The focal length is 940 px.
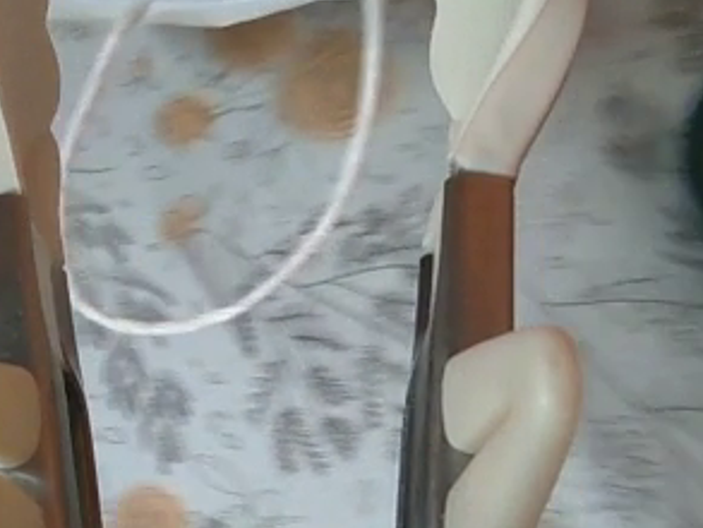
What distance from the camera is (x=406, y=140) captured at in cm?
30.9

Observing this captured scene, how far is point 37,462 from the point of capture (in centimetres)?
7.8

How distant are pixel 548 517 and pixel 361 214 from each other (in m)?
0.11

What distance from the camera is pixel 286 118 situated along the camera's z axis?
1.056 ft

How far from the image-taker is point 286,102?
324 mm

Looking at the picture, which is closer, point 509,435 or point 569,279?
point 509,435

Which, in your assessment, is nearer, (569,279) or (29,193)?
(29,193)

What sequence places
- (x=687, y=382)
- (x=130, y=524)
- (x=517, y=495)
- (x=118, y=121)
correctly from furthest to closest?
(x=118, y=121)
(x=130, y=524)
(x=687, y=382)
(x=517, y=495)

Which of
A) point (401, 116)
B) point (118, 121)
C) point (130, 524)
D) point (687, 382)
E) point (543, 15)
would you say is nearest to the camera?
point (543, 15)

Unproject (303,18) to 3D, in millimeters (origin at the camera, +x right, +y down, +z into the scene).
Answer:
(-17, -82, 332)

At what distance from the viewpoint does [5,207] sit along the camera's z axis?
0.294 feet

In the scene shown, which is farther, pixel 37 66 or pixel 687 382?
pixel 687 382

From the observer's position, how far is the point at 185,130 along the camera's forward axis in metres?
0.33

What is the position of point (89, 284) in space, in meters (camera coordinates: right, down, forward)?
(-0.091, 0.007, 0.321)

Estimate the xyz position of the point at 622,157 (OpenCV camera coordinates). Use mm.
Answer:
(78, -30, 291)

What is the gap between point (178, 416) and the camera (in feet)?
0.98

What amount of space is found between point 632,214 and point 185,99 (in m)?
0.15

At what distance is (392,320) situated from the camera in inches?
11.47

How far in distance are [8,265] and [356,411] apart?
0.21 m

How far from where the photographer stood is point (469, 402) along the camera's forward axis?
79 millimetres

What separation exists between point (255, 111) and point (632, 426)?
6.24 inches

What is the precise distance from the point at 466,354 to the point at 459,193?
18 millimetres
